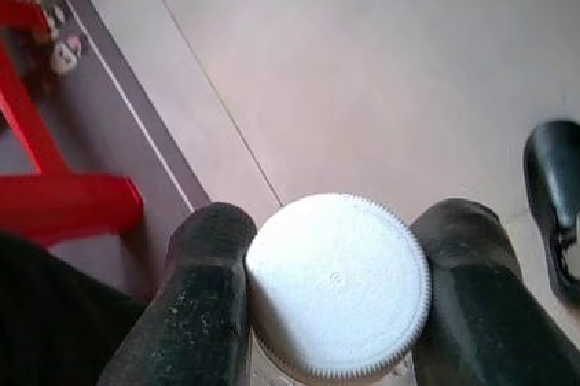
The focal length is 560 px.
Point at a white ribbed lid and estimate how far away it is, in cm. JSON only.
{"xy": [338, 271], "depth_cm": 7.9}
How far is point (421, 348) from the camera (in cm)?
8.4
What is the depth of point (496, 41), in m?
0.59
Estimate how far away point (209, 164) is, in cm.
71.7
